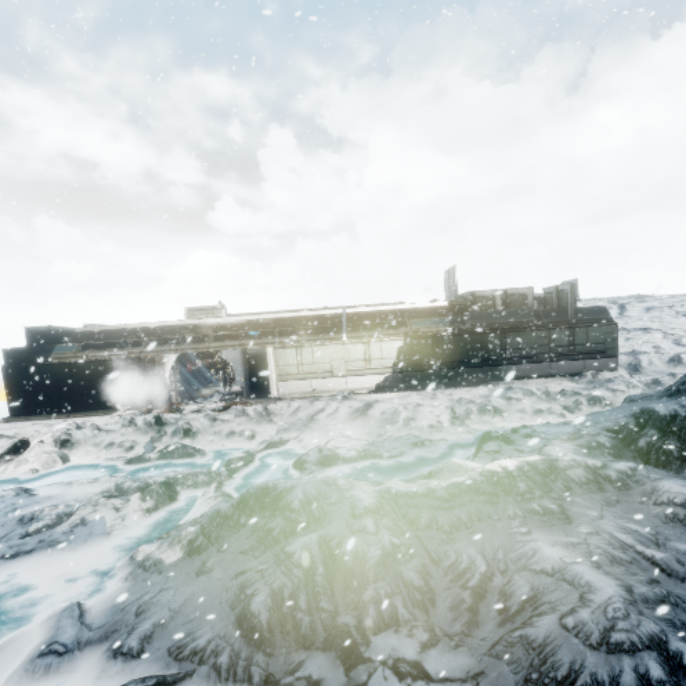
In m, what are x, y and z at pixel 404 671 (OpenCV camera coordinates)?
(0.76, 4.03, 5.04)

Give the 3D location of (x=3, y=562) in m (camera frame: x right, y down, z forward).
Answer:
(-7.33, 4.79, 9.56)

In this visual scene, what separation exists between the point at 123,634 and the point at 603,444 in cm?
1128

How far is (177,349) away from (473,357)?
15.7 m

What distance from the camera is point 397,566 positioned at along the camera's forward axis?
21.5 feet

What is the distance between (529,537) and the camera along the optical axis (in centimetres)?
696

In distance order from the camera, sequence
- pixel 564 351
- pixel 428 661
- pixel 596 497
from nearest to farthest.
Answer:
pixel 428 661 < pixel 596 497 < pixel 564 351

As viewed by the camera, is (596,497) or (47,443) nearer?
(596,497)

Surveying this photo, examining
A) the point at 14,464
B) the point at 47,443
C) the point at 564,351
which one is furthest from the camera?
the point at 564,351

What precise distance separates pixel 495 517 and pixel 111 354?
74.4ft

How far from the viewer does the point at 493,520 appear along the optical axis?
7421 mm

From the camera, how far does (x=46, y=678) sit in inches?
236

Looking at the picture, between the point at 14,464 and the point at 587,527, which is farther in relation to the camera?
the point at 14,464

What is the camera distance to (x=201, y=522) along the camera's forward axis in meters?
9.40

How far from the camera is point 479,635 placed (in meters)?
5.55

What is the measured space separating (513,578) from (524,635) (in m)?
1.07

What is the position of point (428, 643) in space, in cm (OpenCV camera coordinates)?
(112, 396, 543)

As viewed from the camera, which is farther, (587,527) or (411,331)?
(411,331)

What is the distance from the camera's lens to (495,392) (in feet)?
64.5

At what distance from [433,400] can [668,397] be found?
9569 mm

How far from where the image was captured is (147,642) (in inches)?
249

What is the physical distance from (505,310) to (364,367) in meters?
8.02
